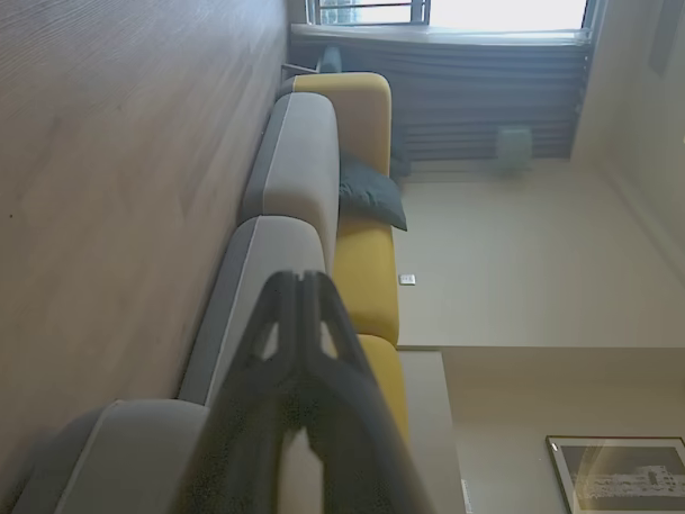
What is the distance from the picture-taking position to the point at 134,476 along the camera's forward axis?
0.709 m

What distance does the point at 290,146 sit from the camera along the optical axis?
7.857ft

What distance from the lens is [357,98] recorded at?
119.71 inches

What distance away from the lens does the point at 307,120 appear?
2.631 metres

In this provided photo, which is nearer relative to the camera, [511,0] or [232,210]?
[232,210]

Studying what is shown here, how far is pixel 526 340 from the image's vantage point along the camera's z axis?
2.844 metres

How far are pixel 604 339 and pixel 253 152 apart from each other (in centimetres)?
199.2

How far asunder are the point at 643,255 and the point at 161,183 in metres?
3.112

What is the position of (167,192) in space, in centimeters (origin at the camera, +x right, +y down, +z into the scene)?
(-44.9, -16.2, 136.1)

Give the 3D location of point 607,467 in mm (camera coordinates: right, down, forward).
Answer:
(1277, 1018, 2771)

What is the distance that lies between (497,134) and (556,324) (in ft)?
5.610

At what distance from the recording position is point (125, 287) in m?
1.135

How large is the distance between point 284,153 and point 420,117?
1.965 m

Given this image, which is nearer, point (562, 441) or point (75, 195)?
point (75, 195)

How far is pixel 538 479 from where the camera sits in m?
2.716

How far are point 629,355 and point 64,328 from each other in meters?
2.795

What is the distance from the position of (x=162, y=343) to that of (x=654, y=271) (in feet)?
9.897

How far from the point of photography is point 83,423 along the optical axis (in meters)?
0.787

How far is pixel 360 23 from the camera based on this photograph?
12.658ft

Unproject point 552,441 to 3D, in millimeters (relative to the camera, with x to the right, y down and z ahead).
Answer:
(1045, 924, 2861)

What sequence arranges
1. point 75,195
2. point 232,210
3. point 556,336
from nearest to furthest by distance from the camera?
point 75,195 < point 232,210 < point 556,336

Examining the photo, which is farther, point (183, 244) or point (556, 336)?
point (556, 336)

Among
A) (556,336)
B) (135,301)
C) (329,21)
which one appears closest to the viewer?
(135,301)
